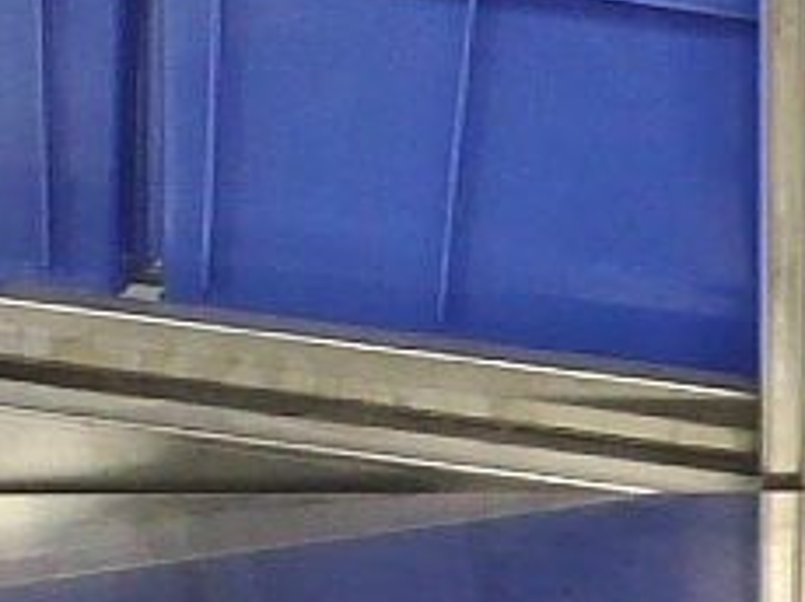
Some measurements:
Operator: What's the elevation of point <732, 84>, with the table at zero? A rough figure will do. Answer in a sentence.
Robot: It's 135 millimeters up.
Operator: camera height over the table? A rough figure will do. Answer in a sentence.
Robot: It's 244 millimeters up.
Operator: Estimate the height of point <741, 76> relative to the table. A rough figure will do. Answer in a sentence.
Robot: It's 138 millimeters up.
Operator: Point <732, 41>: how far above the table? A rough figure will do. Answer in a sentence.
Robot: It's 152 millimeters up.
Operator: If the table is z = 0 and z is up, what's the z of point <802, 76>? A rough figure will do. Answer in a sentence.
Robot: It's 152 millimeters up.
